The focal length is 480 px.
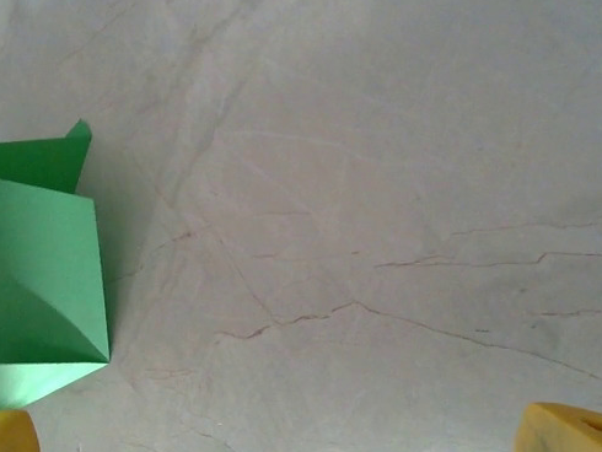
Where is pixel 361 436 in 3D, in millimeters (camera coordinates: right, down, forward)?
(22, 77, 173)

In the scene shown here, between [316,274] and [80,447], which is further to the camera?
[80,447]

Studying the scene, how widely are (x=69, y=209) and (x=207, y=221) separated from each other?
6.2 centimetres

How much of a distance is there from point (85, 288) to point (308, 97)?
0.14m

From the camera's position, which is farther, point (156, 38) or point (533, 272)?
point (156, 38)

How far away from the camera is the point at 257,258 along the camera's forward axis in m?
0.19

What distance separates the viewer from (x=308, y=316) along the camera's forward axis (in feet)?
0.60

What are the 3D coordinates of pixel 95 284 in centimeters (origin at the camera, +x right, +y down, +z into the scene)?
(-9.9, 2.8, 22.5)

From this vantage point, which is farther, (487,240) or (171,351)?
(171,351)

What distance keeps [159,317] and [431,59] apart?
0.527 ft

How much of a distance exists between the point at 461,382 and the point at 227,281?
9.8cm

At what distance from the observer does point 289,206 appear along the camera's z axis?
18.5 cm

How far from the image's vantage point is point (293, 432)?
7.41 inches

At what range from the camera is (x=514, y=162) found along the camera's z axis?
0.14 metres

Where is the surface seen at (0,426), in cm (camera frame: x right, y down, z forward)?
(-5.2, 3.5, 7.8)

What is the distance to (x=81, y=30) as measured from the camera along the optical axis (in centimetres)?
24.5

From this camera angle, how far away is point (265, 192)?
7.48 inches

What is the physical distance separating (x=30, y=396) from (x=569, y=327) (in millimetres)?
268

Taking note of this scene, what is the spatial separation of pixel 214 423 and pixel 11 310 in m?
0.12

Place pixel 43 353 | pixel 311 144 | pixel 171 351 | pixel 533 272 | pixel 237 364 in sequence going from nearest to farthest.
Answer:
pixel 533 272 < pixel 311 144 < pixel 237 364 < pixel 171 351 < pixel 43 353

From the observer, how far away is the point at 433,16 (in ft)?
0.51

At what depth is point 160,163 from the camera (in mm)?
220

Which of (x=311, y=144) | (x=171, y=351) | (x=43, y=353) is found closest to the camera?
(x=311, y=144)
